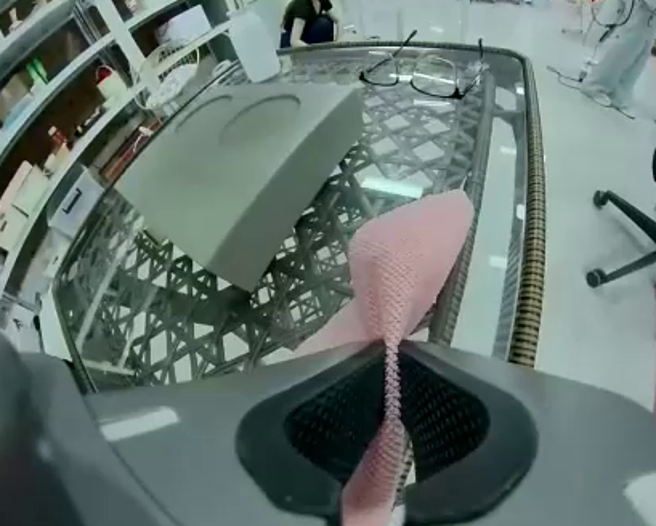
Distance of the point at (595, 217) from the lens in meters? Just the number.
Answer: 0.576
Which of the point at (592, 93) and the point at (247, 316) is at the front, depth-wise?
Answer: point at (247, 316)
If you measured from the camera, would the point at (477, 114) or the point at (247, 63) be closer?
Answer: point at (477, 114)
